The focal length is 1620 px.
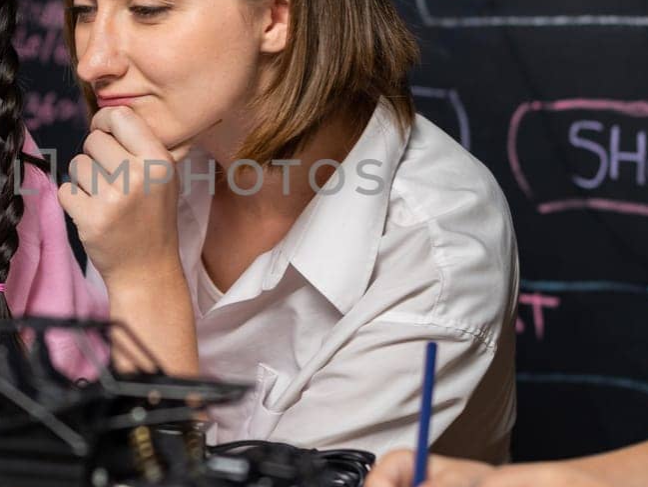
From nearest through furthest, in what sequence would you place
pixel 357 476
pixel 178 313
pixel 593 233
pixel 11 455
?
1. pixel 11 455
2. pixel 357 476
3. pixel 178 313
4. pixel 593 233

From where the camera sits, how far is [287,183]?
167 cm

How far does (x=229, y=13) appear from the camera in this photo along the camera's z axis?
1.54m

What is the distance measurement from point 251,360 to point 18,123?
34 cm

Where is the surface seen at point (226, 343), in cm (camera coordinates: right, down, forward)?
(-10, 10, 167)

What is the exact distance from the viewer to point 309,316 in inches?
63.7

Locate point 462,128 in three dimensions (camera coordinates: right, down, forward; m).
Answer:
(0.21, -0.18, 2.50)

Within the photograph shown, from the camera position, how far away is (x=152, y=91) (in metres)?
1.51

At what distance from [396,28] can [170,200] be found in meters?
0.33

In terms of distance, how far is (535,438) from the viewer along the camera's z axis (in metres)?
2.49

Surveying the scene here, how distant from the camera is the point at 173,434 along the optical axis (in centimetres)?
93

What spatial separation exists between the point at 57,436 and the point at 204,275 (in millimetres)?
882

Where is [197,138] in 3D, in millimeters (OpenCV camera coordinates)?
(-128, -106, 1633)

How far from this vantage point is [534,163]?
8.01ft

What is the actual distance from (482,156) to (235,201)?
83 centimetres

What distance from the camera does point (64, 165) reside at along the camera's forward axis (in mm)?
3030

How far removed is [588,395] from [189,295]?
1.02m

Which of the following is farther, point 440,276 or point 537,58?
point 537,58

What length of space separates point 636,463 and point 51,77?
214 centimetres

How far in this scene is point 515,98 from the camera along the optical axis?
8.06 ft

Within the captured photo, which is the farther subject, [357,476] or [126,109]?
[126,109]

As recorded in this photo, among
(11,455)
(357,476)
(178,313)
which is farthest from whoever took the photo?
(178,313)

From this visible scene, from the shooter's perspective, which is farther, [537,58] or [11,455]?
[537,58]
